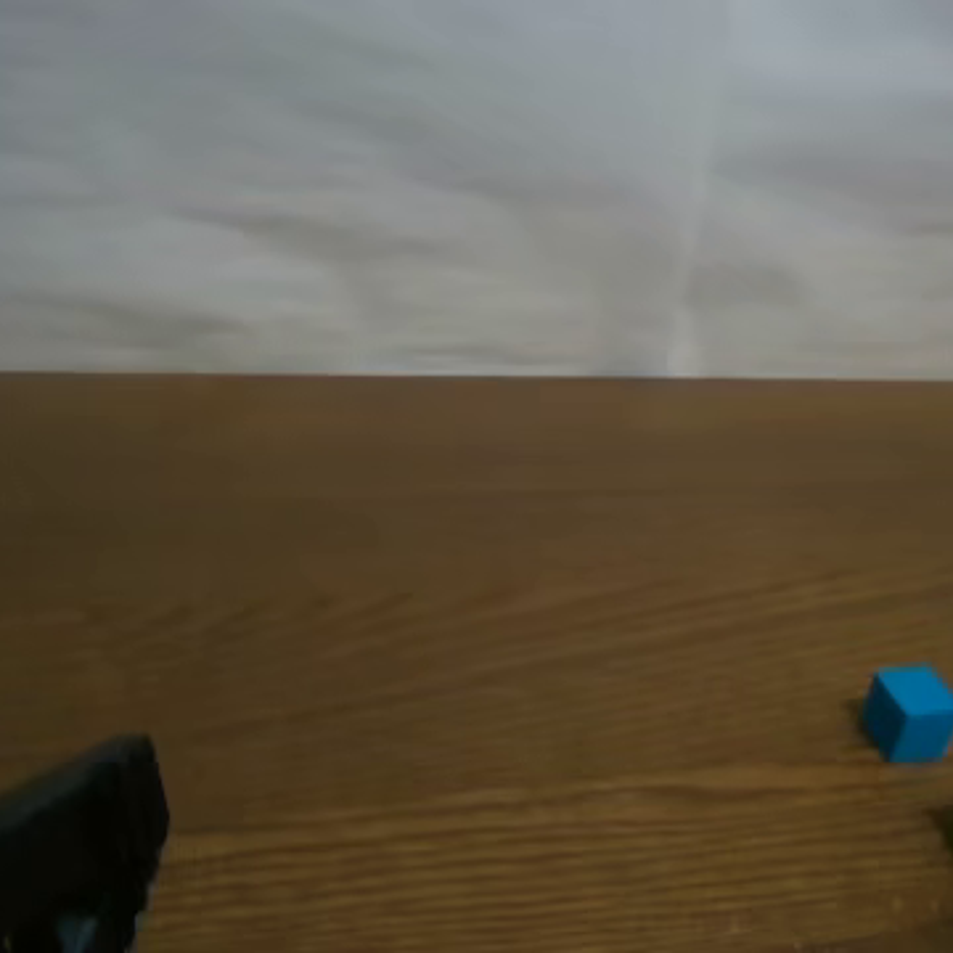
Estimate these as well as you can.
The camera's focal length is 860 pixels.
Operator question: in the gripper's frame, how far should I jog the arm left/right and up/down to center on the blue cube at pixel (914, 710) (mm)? It's 127 millimeters to the right and 160 millimeters down.
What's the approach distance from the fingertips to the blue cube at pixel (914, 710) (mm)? 200 millimeters from the fingertips.
